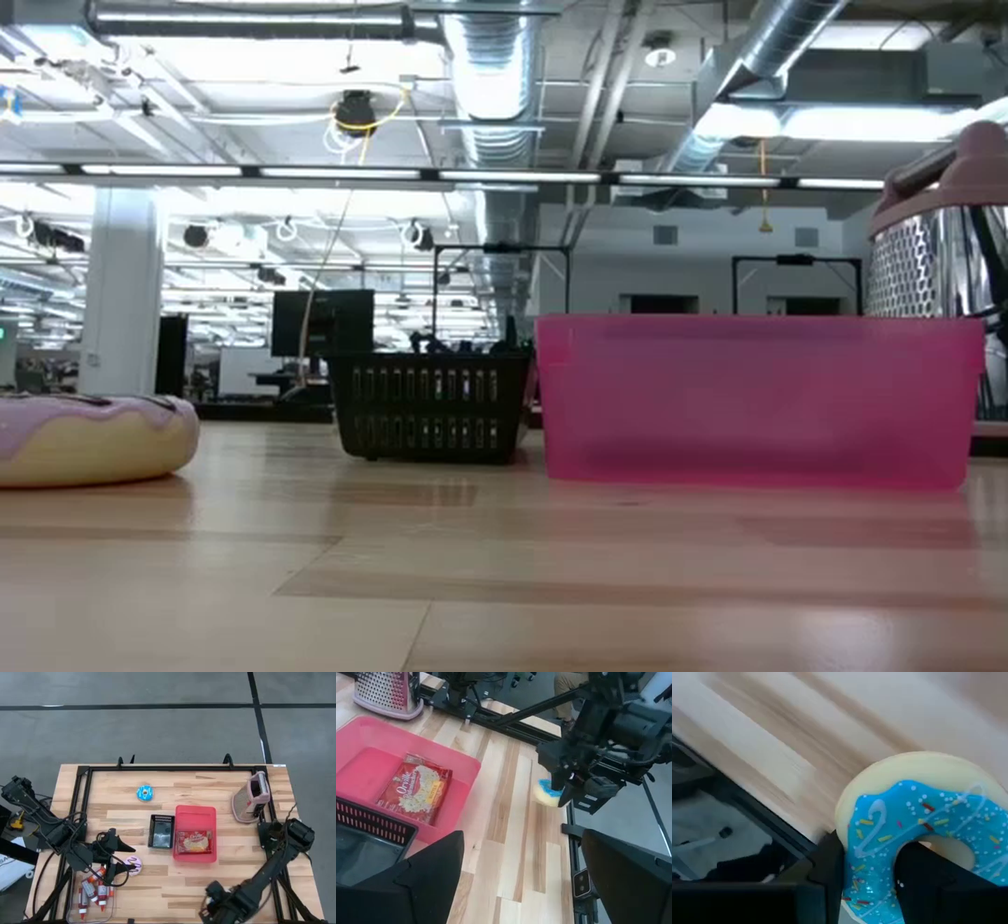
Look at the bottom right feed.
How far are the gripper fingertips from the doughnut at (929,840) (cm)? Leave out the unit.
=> 3.2
